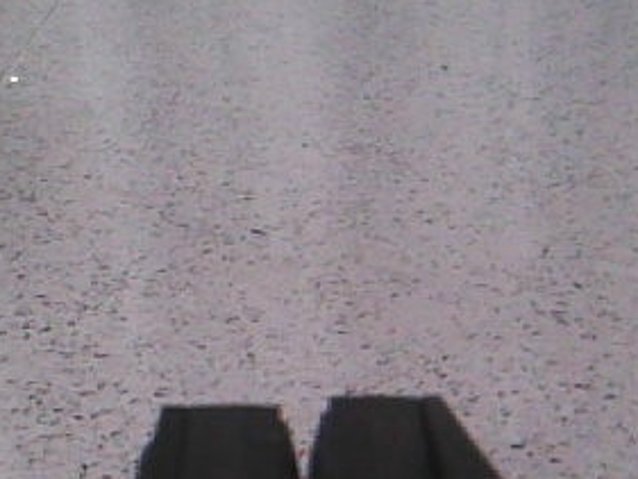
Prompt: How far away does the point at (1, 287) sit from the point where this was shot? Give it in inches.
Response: 13.3 in

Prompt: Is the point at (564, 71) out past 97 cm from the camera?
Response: No

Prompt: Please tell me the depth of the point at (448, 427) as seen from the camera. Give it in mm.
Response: 103 mm

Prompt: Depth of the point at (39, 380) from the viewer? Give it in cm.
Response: 29.5 cm

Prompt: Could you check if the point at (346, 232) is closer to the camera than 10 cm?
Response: No

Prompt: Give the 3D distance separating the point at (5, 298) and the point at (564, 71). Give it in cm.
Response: 27.2 cm

